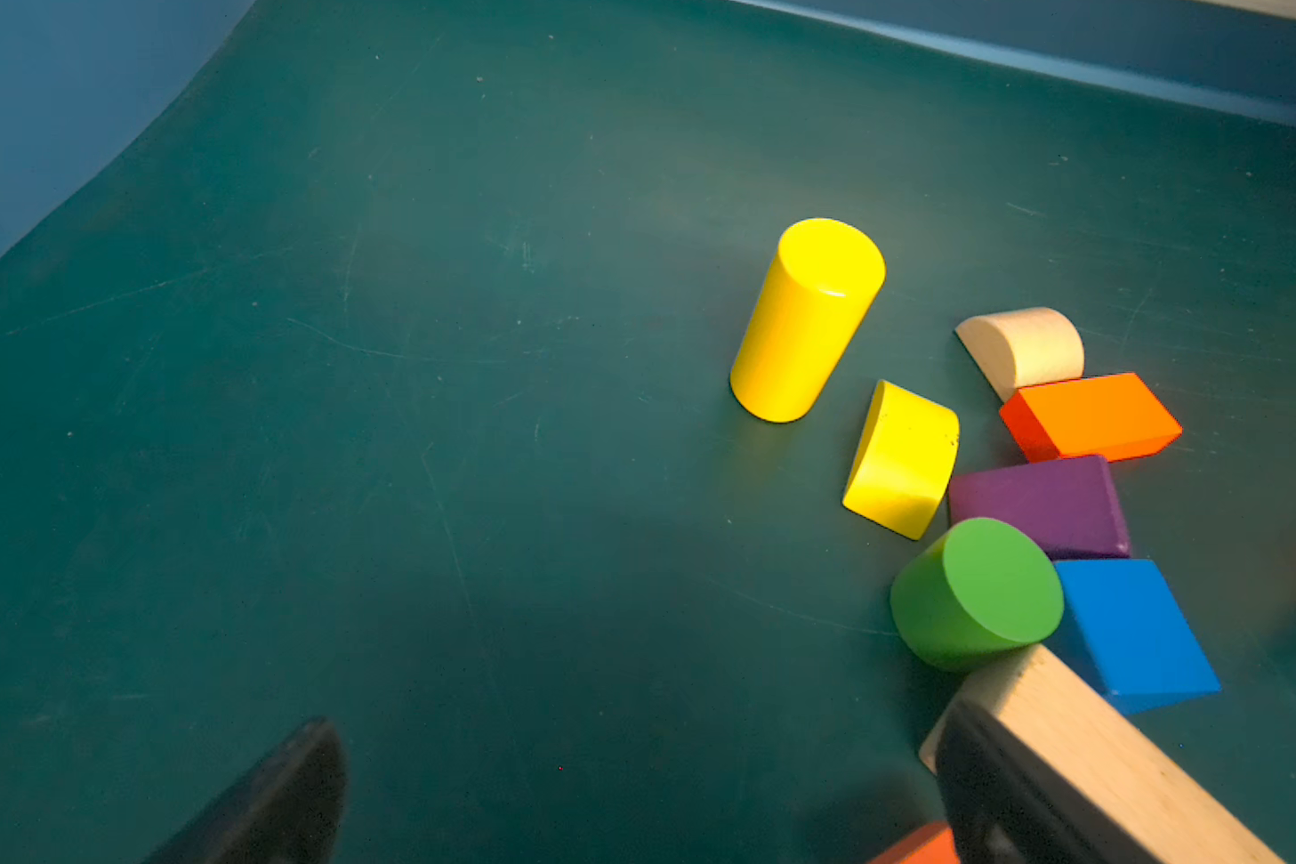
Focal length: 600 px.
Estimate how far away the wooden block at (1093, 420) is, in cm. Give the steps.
Actual size ≈ 5.2 cm
Edge pixels: (1011, 432), (1166, 410)
Size in the image = √((1166 - 1011)² + (432 - 410)²) = 157 px
Distance = focal length · actual size / size in the image = 600 · 5.2 / 157 = 19.9 cm
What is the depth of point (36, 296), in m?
0.199
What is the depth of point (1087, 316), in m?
0.244
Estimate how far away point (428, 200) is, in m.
0.242
